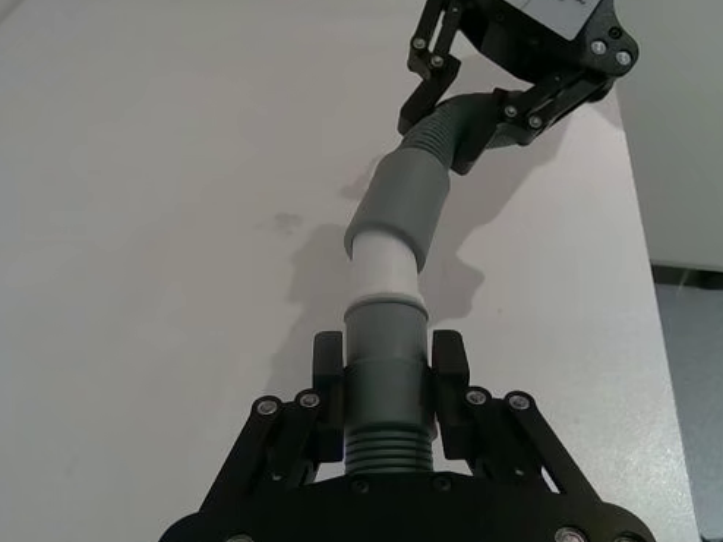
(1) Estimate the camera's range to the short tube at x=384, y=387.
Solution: 154 mm
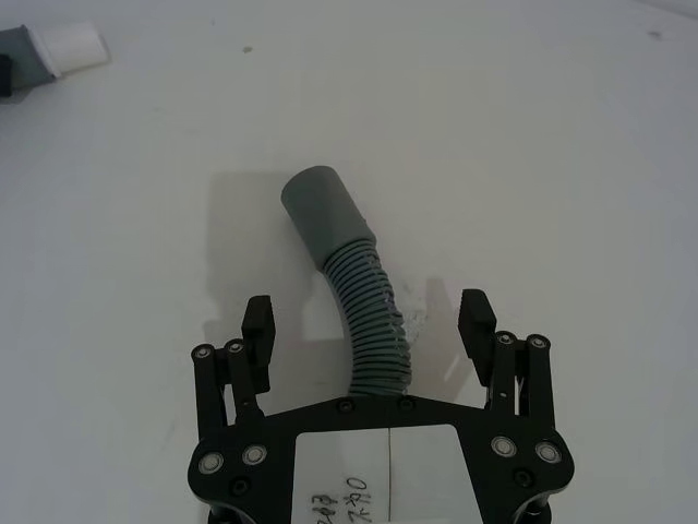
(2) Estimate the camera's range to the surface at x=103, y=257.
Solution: 194 mm
